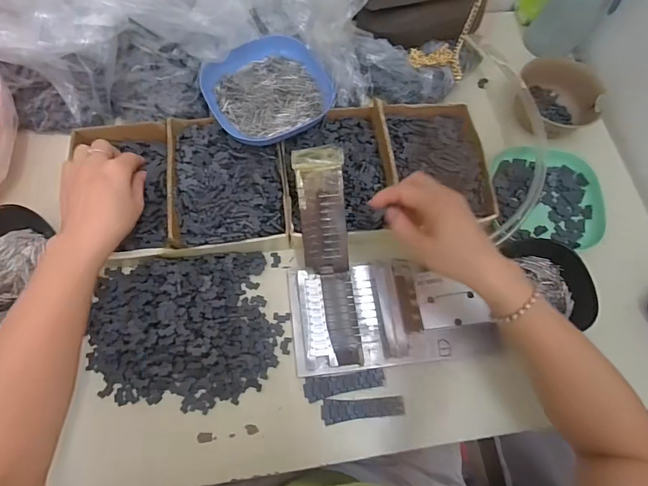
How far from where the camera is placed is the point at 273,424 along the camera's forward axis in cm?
41.6

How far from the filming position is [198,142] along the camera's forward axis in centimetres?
48.1

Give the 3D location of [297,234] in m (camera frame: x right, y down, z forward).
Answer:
(-0.029, -0.010, 0.451)

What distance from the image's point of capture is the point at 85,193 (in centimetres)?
37.9

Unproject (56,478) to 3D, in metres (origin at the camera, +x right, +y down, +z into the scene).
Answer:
(-0.255, 0.224, 0.391)

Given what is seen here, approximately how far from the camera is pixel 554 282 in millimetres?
460

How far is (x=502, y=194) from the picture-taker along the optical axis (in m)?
0.52

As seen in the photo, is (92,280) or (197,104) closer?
(92,280)

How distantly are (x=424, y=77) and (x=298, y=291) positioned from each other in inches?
12.96

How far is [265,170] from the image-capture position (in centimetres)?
48.4

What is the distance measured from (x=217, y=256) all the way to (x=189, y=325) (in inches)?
3.24

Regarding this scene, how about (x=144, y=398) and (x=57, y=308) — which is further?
(x=144, y=398)

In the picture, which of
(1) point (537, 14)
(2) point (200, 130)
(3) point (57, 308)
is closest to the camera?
(3) point (57, 308)

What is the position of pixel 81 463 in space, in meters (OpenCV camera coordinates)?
(-0.233, 0.212, 0.395)

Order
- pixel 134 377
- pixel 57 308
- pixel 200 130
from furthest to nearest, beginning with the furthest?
1. pixel 200 130
2. pixel 134 377
3. pixel 57 308

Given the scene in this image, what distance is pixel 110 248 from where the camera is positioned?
0.37 meters

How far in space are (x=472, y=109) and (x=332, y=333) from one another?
39.5cm

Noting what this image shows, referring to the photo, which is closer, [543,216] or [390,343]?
[390,343]

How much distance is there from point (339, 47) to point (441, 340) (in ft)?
1.19

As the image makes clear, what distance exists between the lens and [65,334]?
338 millimetres

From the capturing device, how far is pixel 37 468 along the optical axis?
0.31m

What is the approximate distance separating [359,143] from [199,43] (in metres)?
0.23

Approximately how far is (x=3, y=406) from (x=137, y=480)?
0.497 ft
